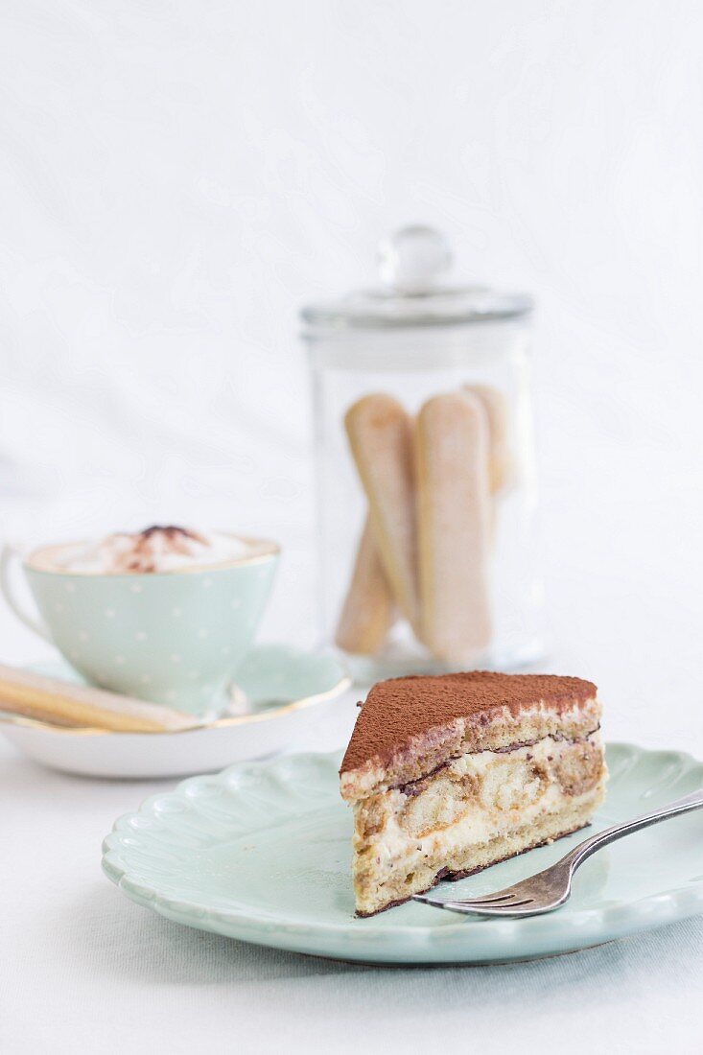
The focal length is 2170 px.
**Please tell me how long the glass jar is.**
roughly 0.189 meters

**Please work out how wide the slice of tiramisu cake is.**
roughly 0.089 meters

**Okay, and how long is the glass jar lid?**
roughly 0.097 meters

